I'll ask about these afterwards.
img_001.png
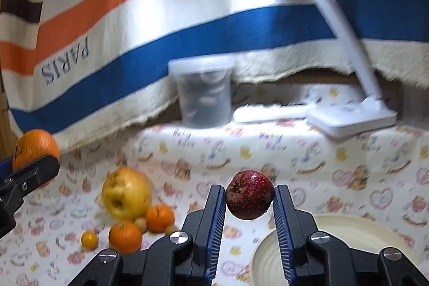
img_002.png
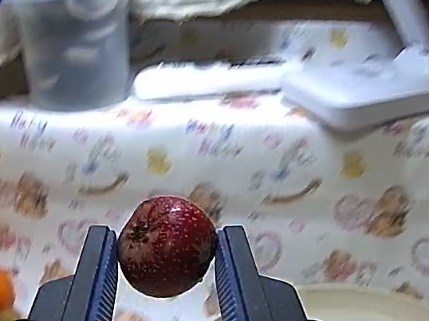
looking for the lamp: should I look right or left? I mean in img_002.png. right
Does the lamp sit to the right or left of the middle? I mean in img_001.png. right
